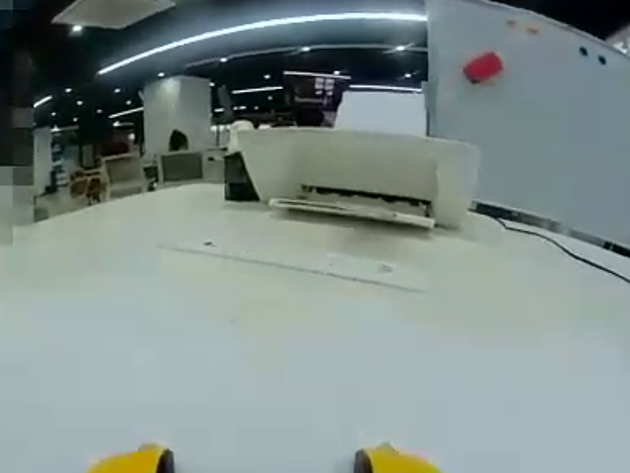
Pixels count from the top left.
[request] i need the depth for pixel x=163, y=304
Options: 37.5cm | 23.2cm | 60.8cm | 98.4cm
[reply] 23.2cm
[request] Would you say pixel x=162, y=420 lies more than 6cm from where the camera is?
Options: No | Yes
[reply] Yes
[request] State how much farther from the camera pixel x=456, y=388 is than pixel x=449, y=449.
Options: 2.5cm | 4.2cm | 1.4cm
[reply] 4.2cm
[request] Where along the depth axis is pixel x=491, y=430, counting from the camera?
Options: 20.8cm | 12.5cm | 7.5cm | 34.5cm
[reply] 12.5cm
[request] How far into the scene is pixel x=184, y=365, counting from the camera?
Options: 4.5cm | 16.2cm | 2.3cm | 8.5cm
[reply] 16.2cm
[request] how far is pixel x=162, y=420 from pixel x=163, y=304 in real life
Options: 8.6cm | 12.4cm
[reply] 12.4cm
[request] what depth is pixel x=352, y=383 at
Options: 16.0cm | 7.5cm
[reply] 16.0cm
